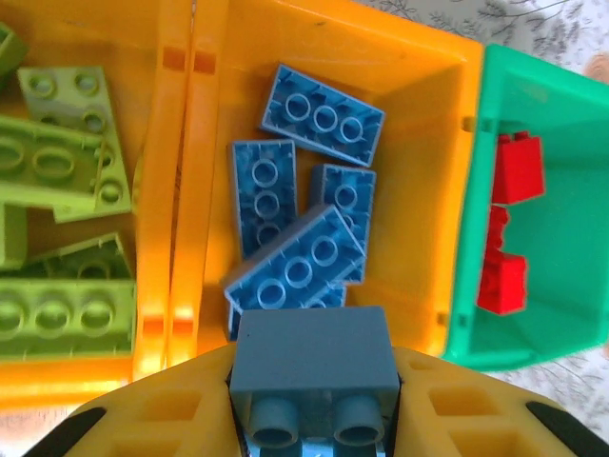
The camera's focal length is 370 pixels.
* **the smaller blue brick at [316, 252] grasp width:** 3.4 centimeters
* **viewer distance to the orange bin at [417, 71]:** 17.1 centimeters
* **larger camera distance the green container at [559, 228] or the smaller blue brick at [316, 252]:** The green container
